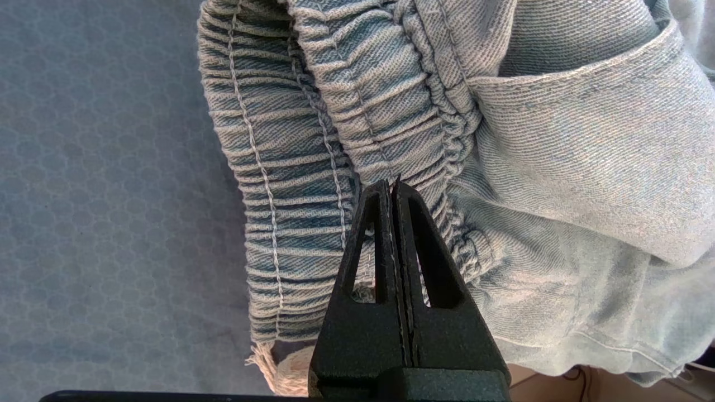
<question>In this image, which is closer: the spot at column 498, row 218 or the spot at column 251, row 27?</question>
<answer>spot at column 251, row 27</answer>
<question>What depth does the camera see the spot at column 147, row 368 at in mm? Just the number.</question>
<answer>161</answer>
<question>What's the spatial distance between the spot at column 498, row 218 and the spot at column 251, row 27 in mm? Just the number.</question>
<answer>124</answer>
<question>What's the distance to the spot at column 462, row 128 from the camera position in mm? Just the number.</question>
<answer>121</answer>
<question>Check which of the spot at column 514, row 276 and the spot at column 408, row 66 is farther from the camera.</question>
<answer>spot at column 514, row 276</answer>
<question>Give me the range from the camera to the spot at column 280, row 227. I need it in mm. Just the number.</question>
<answer>126</answer>
